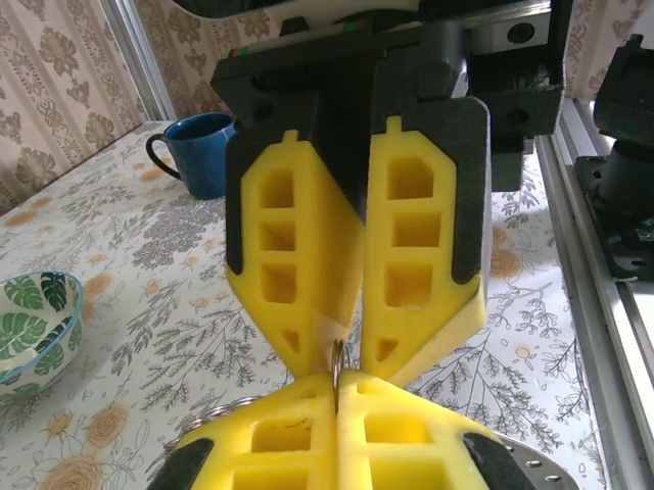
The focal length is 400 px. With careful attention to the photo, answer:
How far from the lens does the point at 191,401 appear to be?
0.938ft

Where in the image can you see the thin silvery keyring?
(335, 358)

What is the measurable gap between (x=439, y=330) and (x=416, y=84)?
5.6cm

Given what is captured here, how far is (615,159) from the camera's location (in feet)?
1.16

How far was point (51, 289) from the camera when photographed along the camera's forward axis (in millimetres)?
340

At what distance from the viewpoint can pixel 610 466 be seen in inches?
8.65

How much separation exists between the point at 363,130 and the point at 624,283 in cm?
31.0

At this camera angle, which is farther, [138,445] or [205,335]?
[205,335]

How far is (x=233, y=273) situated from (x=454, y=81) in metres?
0.07

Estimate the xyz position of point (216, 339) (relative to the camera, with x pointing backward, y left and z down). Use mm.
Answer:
(-329, 95, 78)

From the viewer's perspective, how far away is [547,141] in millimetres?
519

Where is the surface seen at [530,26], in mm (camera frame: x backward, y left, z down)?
(-96, -49, -54)

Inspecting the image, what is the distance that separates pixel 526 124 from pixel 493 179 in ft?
0.07

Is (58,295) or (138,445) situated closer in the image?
(138,445)

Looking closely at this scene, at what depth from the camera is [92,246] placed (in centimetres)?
46.5

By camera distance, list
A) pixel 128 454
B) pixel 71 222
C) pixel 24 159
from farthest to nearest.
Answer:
pixel 24 159
pixel 71 222
pixel 128 454

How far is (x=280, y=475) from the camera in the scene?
6.0 cm

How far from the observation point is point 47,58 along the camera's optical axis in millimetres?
621
